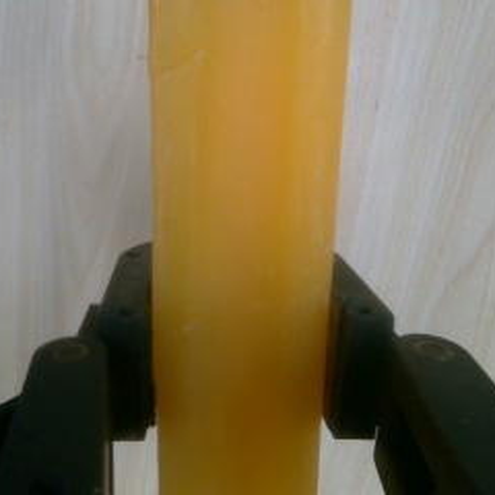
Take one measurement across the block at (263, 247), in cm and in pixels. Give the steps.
True span ≈ 2.9 cm
Opposite edges: (153, 247), (333, 247)
Span in the image = 333 - 153 = 180 px
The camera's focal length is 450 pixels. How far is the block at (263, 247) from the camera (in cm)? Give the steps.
Depth = focal length · true span / span in the image = 450 · 2.9 / 180 = 7.2 cm
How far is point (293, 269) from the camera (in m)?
0.068
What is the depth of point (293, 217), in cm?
6.6
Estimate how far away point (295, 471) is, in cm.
7.5
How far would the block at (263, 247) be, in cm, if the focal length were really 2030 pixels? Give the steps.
Depth = focal length · true span / span in the image = 2030 · 2.9 / 180 = 32.7 cm
